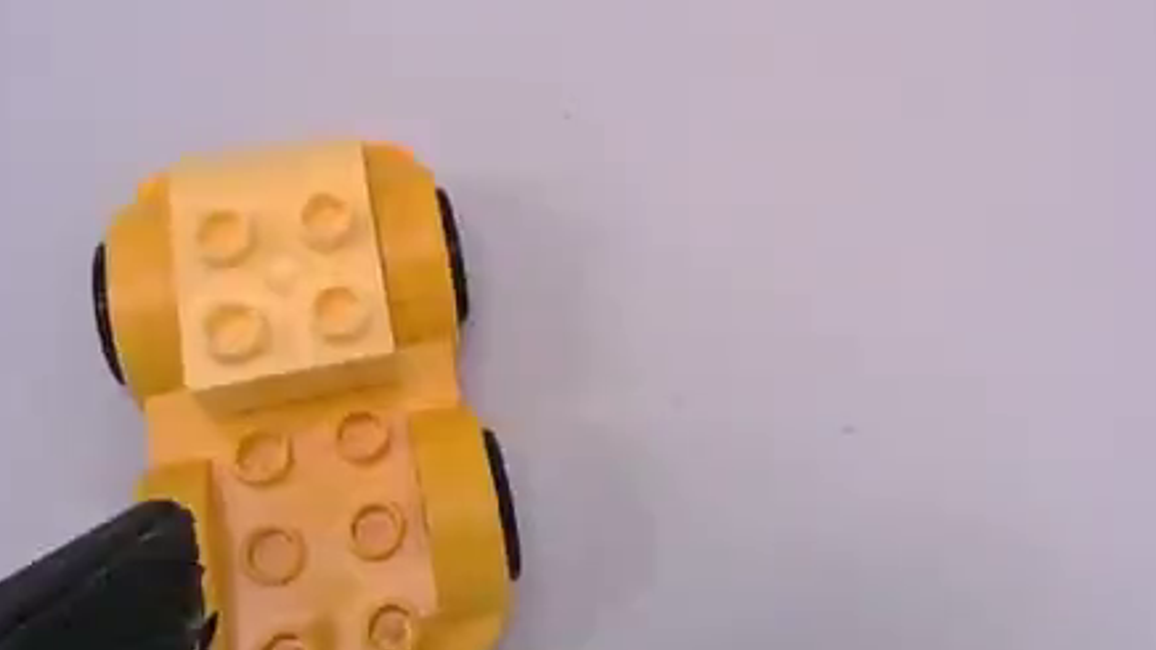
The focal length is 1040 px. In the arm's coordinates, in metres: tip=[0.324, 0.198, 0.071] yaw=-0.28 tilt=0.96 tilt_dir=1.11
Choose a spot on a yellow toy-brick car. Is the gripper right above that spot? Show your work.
Yellow toy-brick car: pixel (279, 287)
Spot straight below the gripper: (560, 636)
Error right in the picture ≈ -0.052 m
Error up in the picture ≈ 0.048 m
Picture right, in the arm's axes = (cos(yaw), sin(yaw)) = (cos(-0.28), sin(-0.28)) = (0.961, -0.276)
Picture up, in the arm's axes = (-sin(yaw), cos(yaw)) = (0.276, 0.961)
Move = error right · picture right + error up · picture up = -0.052 · (0.961, -0.276) + 0.048 · (0.276, 0.961) = (-0.037, 0.060) m
Target = tip + move = (0.324, 0.198) + (-0.037, 0.060) = (0.287, 0.258) m
Distance to move = √((-0.037)² + 0.060²) = 0.070 m
Lined up (within 0.02 m)? 0.070 ≥ 0.02, so no
